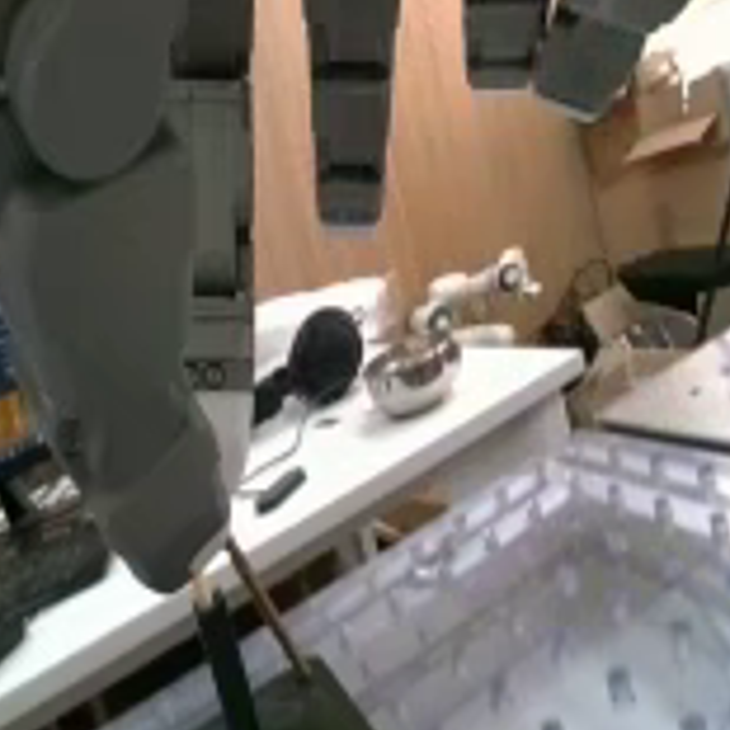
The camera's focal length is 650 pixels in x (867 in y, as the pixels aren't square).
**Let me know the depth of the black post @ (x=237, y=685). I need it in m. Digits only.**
0.21

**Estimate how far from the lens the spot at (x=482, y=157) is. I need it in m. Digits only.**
3.02

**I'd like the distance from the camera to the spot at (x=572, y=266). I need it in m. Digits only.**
3.23

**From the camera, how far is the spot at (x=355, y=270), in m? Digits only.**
2.65

